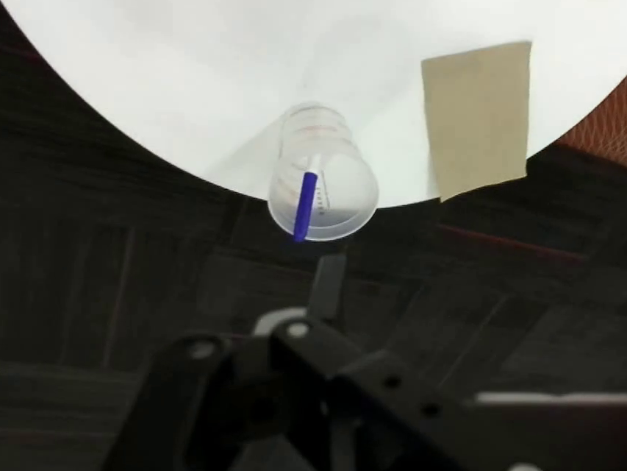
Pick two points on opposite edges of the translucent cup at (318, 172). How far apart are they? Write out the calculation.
Actual size ≈ 8.3 cm
Opposite edges: (276, 165), (377, 184)
Size in pixels = √((377 − 276)² + (184 − 165)²) = 103 px
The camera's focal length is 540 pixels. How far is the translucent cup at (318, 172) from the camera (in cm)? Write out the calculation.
Distance = focal length × actual size ÷ size in pixels = 540 × 8.3 ÷ 103 = 43.5 cm
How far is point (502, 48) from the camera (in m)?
0.52
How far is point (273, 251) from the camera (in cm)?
159.8
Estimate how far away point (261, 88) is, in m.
0.49
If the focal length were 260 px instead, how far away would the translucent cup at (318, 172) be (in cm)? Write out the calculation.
Distance = focal length × actual size ÷ size in pixels = 260 × 8.3 ÷ 103 = 21.0 cm
